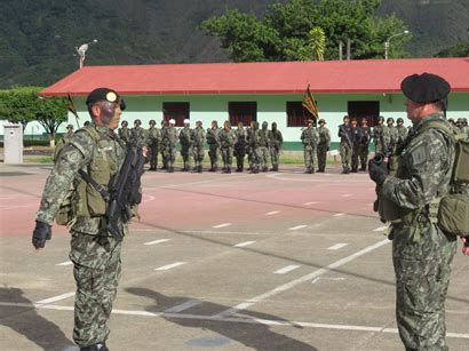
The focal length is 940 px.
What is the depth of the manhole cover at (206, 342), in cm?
727.7
